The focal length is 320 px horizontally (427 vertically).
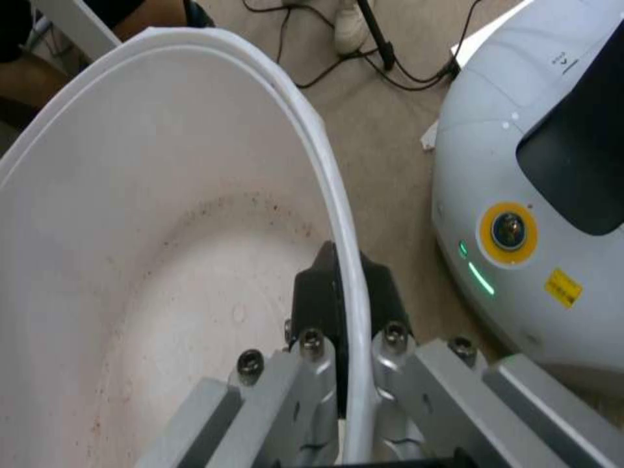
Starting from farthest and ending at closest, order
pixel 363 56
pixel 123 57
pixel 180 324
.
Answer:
pixel 363 56 → pixel 180 324 → pixel 123 57

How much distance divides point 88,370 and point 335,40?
1092 millimetres

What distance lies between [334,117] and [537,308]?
71.4 centimetres

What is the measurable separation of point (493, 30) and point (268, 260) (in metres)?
0.976

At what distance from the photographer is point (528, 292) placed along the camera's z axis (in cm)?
51.0

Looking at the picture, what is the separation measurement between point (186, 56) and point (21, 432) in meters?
0.209

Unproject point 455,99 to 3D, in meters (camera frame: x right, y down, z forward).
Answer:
(0.300, -0.211, 0.651)

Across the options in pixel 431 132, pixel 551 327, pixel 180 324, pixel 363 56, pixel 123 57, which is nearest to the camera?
pixel 123 57

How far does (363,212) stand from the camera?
2.963 ft

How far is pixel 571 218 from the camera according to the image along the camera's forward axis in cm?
49.9

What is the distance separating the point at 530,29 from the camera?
61.2 cm

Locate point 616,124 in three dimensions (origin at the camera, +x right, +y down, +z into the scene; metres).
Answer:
(0.474, -0.129, 0.487)

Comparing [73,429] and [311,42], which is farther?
[311,42]

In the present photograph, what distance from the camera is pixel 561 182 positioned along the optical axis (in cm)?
52.0

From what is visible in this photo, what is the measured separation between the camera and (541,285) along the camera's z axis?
50.0 centimetres

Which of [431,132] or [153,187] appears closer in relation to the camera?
[153,187]

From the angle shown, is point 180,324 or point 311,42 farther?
point 311,42

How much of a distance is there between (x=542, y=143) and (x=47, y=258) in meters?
0.688

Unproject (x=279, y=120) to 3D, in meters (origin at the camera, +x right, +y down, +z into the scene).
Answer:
(-0.018, -0.048, 0.178)

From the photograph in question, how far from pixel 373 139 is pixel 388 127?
0.167 feet

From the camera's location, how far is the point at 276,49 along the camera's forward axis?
123.9cm

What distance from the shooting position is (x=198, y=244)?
239 mm

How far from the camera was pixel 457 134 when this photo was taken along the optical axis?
61.9cm
